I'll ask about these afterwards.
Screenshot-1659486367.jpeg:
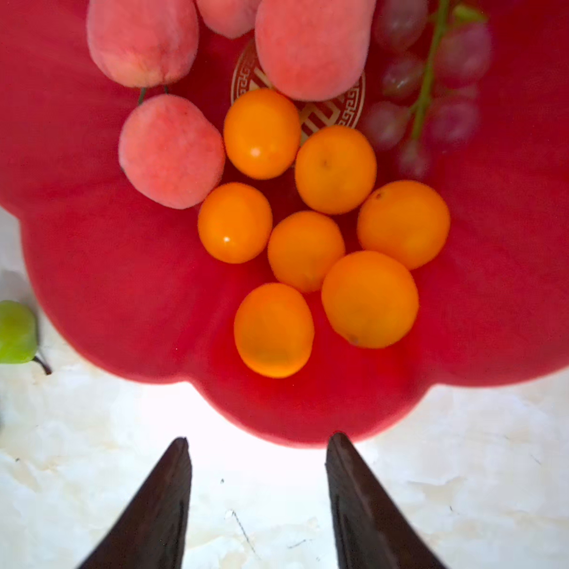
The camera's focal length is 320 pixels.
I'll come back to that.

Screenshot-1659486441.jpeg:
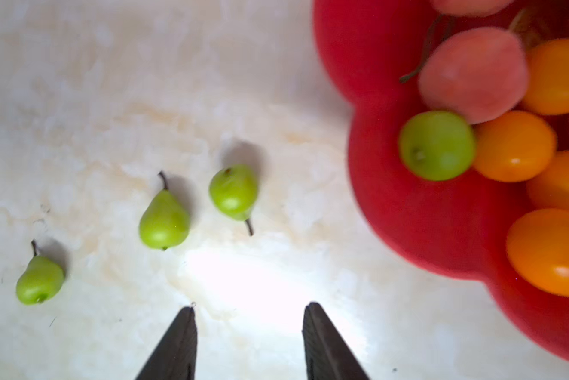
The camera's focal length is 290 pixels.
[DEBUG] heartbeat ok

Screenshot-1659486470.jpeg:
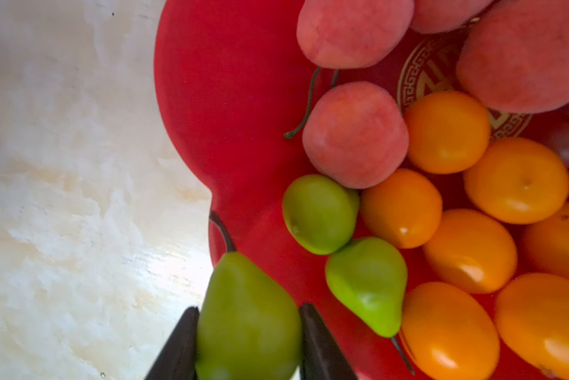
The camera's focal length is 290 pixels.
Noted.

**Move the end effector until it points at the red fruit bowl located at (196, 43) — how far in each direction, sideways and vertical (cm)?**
That's 1.9 cm to the left and 7.3 cm up.

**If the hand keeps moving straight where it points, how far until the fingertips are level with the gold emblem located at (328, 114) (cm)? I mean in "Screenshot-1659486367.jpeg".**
Looks like 9.3 cm.

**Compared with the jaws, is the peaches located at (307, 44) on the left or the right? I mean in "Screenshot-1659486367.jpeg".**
Should be right.

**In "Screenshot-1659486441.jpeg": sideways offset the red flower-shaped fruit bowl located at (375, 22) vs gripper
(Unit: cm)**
About 6.3 cm to the right, I think.

